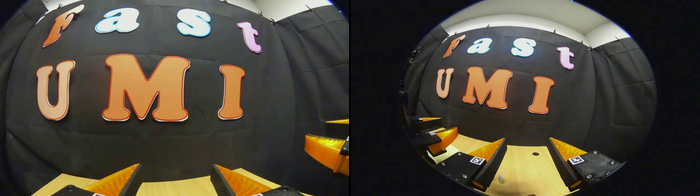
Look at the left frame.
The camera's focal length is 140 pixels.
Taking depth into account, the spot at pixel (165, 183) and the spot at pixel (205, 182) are 21.4 centimeters apart.
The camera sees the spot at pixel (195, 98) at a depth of 60.6 centimeters.
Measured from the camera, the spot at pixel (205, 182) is 58.0 centimeters away.
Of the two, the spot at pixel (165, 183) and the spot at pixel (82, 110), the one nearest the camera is the spot at pixel (82, 110).
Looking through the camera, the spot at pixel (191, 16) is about 63.6 centimeters away.
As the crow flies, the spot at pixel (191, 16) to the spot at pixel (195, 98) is 53.9 centimeters.
